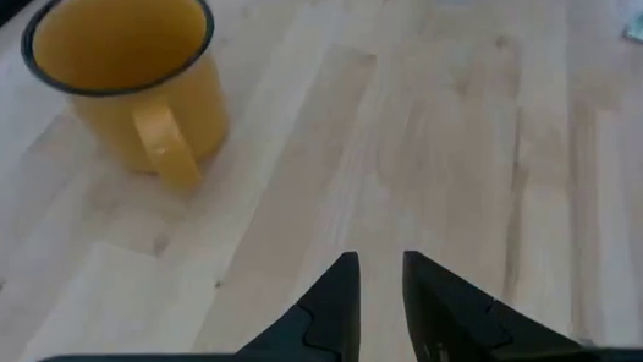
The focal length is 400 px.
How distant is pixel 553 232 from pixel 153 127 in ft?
0.96

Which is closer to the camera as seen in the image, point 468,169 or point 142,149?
point 142,149

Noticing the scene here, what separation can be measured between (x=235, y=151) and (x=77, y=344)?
0.17 metres

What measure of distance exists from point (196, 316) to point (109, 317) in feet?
0.18

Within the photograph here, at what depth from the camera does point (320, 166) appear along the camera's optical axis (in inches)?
12.68

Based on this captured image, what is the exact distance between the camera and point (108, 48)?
30.6 centimetres

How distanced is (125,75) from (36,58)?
0.272 feet

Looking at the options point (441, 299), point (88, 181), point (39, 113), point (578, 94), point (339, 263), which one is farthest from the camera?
point (578, 94)

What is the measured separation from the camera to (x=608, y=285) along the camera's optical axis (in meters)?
0.27

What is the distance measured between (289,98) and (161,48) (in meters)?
0.11

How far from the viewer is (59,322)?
25.4 centimetres

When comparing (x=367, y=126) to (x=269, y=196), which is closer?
(x=269, y=196)

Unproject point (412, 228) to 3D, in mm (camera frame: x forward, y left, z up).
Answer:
(294, -69, -36)

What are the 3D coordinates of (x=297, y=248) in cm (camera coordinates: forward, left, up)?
(28.4, 1.7, -4.9)

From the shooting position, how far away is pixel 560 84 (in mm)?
381

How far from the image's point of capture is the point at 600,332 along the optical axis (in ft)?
0.84

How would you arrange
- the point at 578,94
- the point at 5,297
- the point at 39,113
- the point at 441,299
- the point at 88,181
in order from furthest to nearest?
the point at 578,94
the point at 39,113
the point at 88,181
the point at 5,297
the point at 441,299

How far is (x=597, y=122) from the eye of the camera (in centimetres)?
35.6

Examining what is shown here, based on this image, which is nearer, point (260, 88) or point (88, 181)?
point (88, 181)

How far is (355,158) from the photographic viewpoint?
1.074ft

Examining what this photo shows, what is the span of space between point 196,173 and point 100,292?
10.1 cm

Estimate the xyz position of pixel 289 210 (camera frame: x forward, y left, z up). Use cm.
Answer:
(30.0, 2.4, -2.3)

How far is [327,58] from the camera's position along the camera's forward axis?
0.39m
